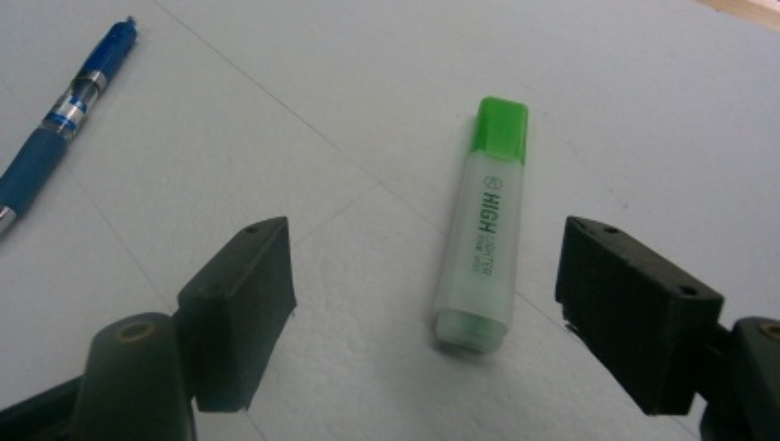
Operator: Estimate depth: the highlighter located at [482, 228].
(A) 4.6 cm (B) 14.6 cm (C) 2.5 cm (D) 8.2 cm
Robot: B
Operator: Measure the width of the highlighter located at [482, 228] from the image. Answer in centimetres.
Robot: 2.5 cm
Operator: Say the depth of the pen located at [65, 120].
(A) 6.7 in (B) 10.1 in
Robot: A
